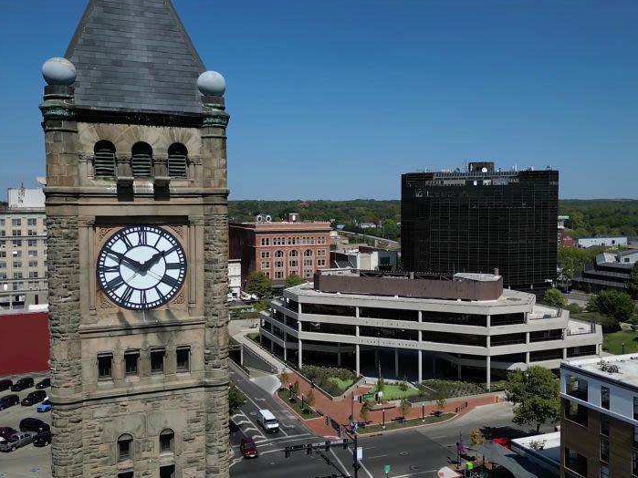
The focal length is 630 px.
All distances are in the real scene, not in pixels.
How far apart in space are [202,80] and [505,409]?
6815 centimetres

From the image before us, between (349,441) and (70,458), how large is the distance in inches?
1906

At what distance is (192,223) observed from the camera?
24409mm

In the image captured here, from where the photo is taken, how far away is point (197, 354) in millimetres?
24417

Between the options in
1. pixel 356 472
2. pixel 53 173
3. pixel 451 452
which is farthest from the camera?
pixel 451 452

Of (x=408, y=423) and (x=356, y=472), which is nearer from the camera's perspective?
(x=356, y=472)

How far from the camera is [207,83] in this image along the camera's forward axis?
23.5 meters

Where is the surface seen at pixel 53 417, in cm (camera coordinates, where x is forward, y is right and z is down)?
(2288, -973, 653)

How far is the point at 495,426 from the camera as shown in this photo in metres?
73.0

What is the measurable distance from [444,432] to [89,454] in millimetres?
55077

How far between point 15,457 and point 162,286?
48.6 m

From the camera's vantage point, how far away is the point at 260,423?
72.8 metres

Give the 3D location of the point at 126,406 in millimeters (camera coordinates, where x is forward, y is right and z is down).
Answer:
(23427, -7222, 6274)

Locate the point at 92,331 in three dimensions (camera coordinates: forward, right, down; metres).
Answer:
(22.99, -8.33, 3.41)

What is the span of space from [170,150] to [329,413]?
58.7m

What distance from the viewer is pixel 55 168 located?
22.2 meters

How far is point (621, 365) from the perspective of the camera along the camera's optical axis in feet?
167

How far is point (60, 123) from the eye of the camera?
72.4ft

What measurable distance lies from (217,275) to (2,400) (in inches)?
2523

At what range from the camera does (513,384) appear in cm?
6938

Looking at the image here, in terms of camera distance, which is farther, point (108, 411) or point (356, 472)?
point (356, 472)

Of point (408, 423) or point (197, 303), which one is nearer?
point (197, 303)

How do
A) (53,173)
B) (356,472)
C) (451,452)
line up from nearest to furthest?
(53,173), (356,472), (451,452)
